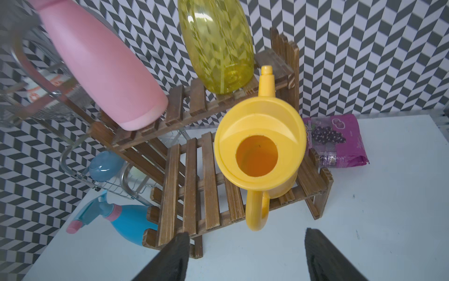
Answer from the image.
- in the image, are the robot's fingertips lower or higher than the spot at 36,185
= lower
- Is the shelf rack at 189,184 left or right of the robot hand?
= left
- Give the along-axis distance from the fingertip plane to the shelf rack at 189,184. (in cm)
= 17.7
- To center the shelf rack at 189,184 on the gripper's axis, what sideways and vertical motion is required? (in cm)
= 9.2 left, then 11.0 down
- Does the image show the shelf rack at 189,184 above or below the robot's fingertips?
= above
